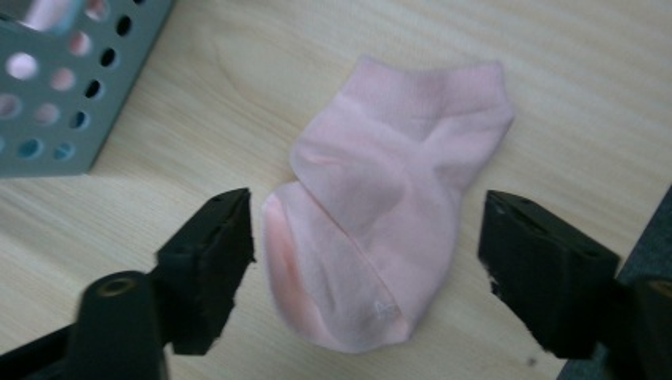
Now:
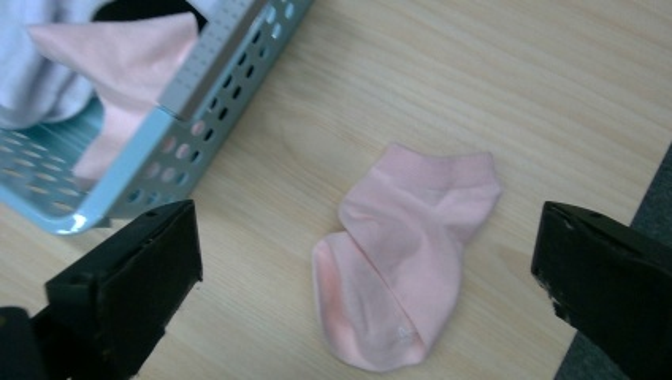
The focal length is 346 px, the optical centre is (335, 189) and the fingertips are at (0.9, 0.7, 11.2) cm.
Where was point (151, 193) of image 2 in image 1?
[25, 141]
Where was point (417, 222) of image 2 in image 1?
[398, 164]
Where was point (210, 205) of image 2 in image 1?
[132, 155]
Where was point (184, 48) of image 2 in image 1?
out of view
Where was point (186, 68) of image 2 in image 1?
out of view
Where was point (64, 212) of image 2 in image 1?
out of view
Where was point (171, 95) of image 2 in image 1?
out of view
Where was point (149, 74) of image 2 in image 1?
out of view
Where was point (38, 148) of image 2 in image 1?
out of view
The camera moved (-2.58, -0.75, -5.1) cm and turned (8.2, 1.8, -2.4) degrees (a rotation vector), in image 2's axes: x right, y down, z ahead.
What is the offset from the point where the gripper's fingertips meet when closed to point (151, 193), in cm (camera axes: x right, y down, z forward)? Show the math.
Same point in image 1: (25, 141)
Lens distortion: small
Corrected for the turn = (25, 141) rotated by (-8.2, -1.8, 2.4) degrees = (10, 177)
Shift in x = 10 − 151 = -141 px
Pixels from centre = 10 − 335 = -325 px
Depth = (focal length × move right − pixels from centre × move ahead) ÷ shift = (346 × (-2.58) − (-325) × (-5.1)) ÷ (-141) = (-892.68 − 1657.5) ÷ (-141) = -2550.18 ÷ (-141) = 18.1 cm
Right of the camera = (x − centre x) × depth ÷ focal length = (151 − 335) × 18.1 ÷ 346 = -9.6 cm
Down from the camera = (y − centre y) × depth ÷ focal length = (193 − 189) × 18.1 ÷ 346 = 0.2 cm
From the fingertips = (right, down, depth) − fingertips = (-9.6, 0.2, 18.1) − (0.9, 0.7, 11.2) = (-10.5, -0.5, 6.9) cm
Between the fingers? no
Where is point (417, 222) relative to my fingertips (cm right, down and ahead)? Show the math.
Same point in image 1: (398, 164)
Lens distortion: small
Corrected for the turn = (398, 164) rotated by (-8.2, -1.8, 2.4) degrees = (387, 216)
Shift in x = 387 − 417 = -30 px
Pixels from centre = 387 − 335 = 52 px
Depth = (focal length × move right − pixels from centre × move ahead) ÷ shift = (346 × (-2.58) − 52 × (-5.1)) ÷ (-30) = (-892.68 − (-265.2)) ÷ (-30) = -627.48 ÷ (-30) = 20.9 cm
Right of the camera = (x − centre x) × depth ÷ focal length = (417 − 335) × 20.9 ÷ 346 = 5.0 cm
Down from the camera = (y − centre y) × depth ÷ focal length = (222 − 189) × 20.9 ÷ 346 = 2.0 cm
From the fingertips = (right, down, depth) − fingertips = (5.0, 2.0, 20.9) − (0.9, 0.7, 11.2) = (4.1, 1.3, 9.7) cm
Between the fingers? no
